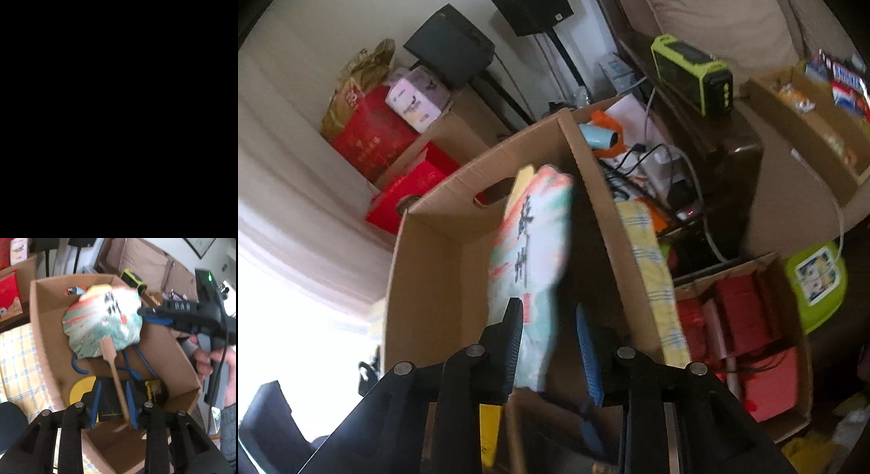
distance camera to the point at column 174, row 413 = 7.2 cm
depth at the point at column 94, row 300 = 23.7 cm
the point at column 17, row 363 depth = 18.1 cm
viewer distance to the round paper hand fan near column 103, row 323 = 22.0 cm
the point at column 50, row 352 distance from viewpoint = 21.9 cm
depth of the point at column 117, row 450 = 14.0 cm
